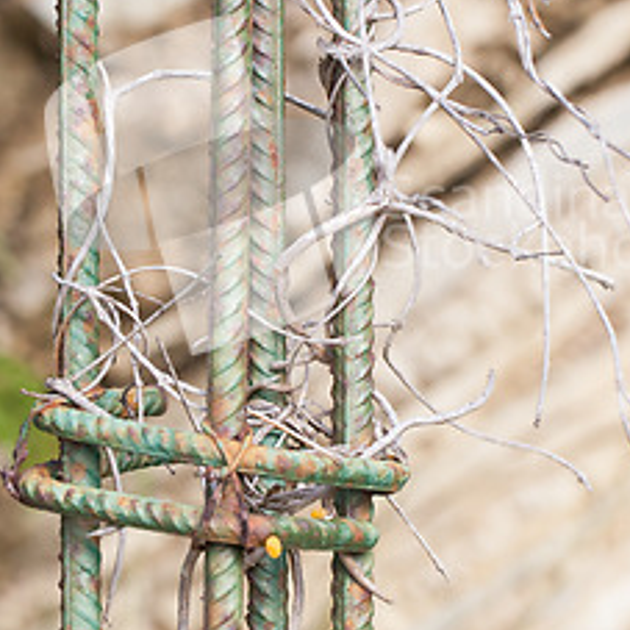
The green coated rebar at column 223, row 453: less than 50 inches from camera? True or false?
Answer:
true
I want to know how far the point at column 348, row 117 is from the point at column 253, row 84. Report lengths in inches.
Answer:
1.7 inches
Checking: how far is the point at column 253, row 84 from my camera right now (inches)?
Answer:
31.4 inches
